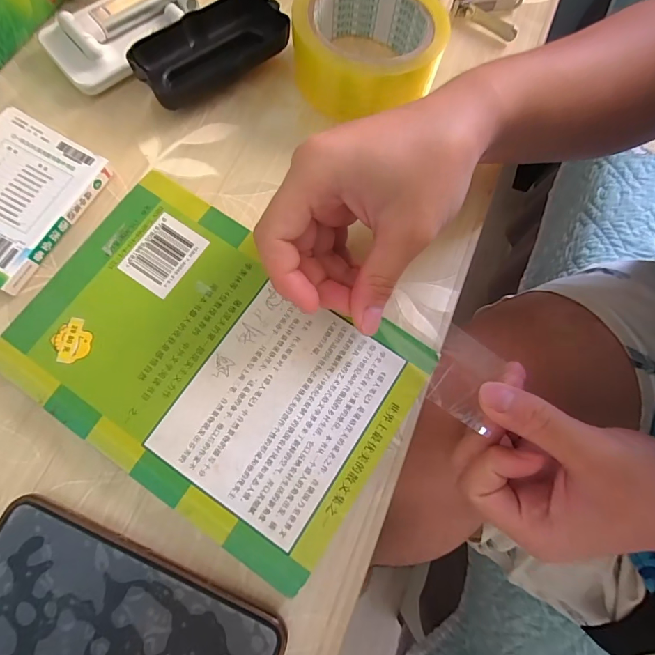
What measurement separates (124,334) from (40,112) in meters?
0.19

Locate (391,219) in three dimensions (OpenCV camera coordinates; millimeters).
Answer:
(30, -50, 181)

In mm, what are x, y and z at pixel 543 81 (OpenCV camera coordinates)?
(109, -125, 196)

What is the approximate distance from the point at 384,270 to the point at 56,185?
21.3cm

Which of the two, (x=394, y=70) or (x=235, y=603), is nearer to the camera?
(x=235, y=603)

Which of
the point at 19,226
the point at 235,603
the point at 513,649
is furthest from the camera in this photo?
the point at 513,649

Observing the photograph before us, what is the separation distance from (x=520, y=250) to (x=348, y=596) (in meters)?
0.74

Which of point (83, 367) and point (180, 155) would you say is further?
point (180, 155)

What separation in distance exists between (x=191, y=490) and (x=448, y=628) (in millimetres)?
470

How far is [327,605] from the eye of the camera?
8.23 inches

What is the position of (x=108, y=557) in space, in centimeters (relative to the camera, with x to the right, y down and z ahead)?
(-10.7, 11.2, 19.7)

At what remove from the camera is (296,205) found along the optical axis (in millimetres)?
174

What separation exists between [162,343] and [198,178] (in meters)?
0.12

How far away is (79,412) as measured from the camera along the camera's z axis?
8.28 inches

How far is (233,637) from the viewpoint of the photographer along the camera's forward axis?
0.634 ft

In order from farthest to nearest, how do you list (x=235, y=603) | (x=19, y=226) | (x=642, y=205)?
(x=642, y=205) → (x=19, y=226) → (x=235, y=603)

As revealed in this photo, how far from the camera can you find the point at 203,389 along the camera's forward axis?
21.5cm

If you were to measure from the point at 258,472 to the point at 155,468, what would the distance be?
0.173 ft

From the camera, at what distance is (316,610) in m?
0.21

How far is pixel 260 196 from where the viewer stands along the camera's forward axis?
0.27 metres

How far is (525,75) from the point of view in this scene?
0.630 ft

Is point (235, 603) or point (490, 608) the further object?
point (490, 608)

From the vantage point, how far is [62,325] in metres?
0.22
